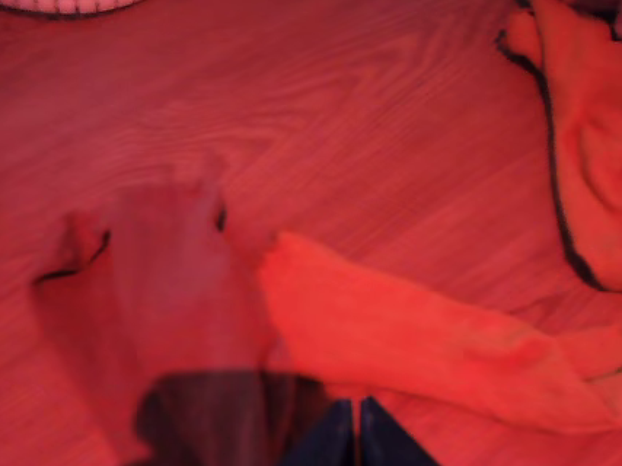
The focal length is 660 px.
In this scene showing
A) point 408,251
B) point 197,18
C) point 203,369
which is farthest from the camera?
point 197,18

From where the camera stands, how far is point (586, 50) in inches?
15.37

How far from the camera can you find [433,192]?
1.252 feet

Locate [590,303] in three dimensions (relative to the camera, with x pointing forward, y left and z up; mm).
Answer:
(348, -150, -38)

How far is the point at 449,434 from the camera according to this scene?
1.028 feet

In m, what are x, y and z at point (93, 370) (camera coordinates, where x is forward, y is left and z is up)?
(0.326, 0.107, -0.068)

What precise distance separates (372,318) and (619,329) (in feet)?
0.408

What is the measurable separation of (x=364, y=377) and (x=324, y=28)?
241mm

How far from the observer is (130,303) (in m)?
0.308

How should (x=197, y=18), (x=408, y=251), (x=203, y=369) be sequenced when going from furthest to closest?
(x=197, y=18)
(x=408, y=251)
(x=203, y=369)

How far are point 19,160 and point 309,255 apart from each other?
17.9 cm

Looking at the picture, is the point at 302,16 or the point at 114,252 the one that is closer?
the point at 114,252

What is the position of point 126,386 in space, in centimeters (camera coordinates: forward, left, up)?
(32.2, 9.1, -7.5)

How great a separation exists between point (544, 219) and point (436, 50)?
0.137 meters

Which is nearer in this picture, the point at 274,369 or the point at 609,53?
the point at 274,369

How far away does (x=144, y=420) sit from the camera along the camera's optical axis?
1.032 ft

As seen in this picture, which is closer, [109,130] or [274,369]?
[274,369]

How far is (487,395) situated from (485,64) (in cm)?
22.3

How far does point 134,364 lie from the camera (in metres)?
0.323

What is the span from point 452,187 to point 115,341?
0.204 meters

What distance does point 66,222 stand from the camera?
0.346 m

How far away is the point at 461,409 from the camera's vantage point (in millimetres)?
319

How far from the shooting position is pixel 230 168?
38.7 centimetres
